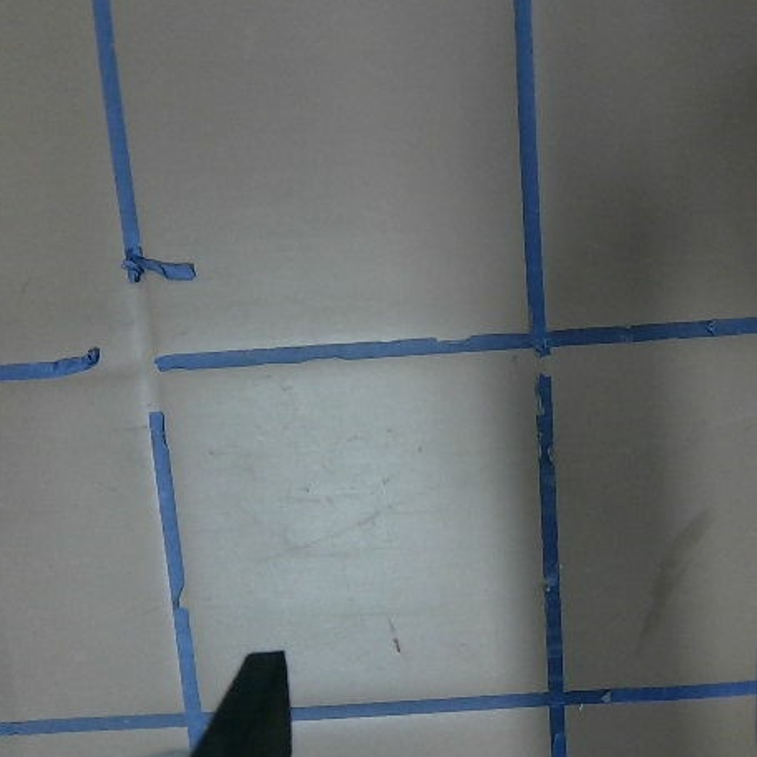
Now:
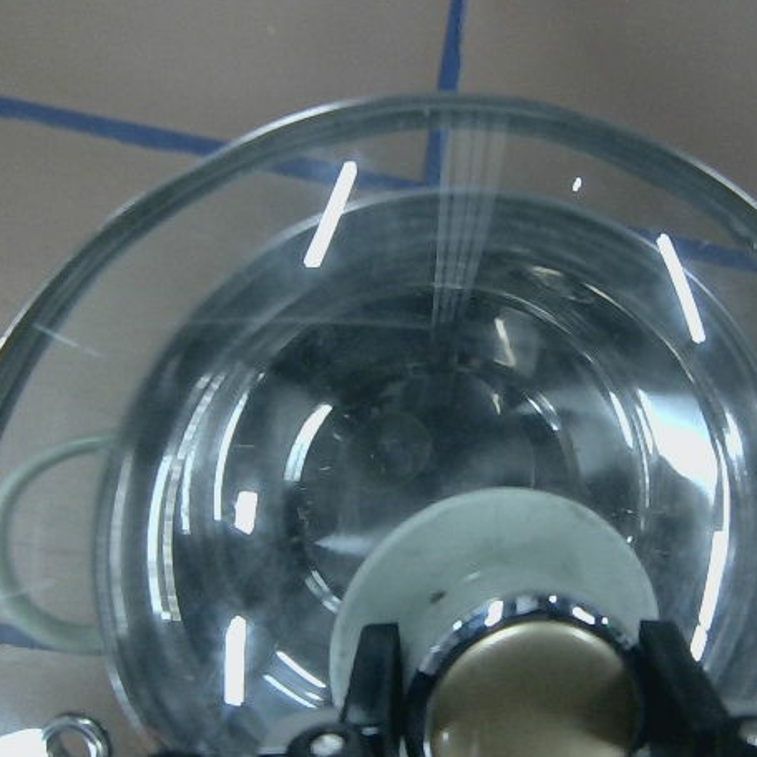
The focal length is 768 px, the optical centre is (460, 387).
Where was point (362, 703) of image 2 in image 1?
on the gripper
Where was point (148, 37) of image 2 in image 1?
out of view
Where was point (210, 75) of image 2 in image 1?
out of view
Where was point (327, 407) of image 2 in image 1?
out of view
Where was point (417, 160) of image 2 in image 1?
out of view
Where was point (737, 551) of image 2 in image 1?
out of view
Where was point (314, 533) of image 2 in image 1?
out of view
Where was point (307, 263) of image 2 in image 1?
out of view
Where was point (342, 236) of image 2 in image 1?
out of view
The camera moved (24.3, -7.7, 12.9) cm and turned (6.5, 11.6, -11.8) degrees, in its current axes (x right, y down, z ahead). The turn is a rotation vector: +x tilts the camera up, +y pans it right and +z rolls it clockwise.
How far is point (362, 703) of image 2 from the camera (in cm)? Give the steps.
In image 1: it moves with the camera, so can't triangulate
Depth by eye: about 12.5 cm
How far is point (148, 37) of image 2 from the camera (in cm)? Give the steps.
In image 1: out of view, so can't triangulate
Depth by eye: about 34.7 cm
